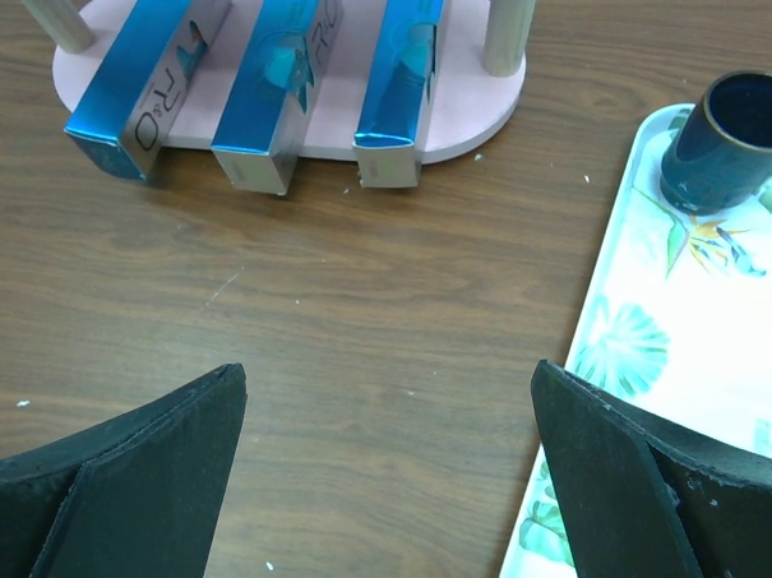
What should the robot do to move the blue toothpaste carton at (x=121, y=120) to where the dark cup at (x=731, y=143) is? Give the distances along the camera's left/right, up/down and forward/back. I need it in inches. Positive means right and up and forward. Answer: (+15.1, -1.2, -1.6)
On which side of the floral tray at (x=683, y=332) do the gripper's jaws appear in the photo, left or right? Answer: left
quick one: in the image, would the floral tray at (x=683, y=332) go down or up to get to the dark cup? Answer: up
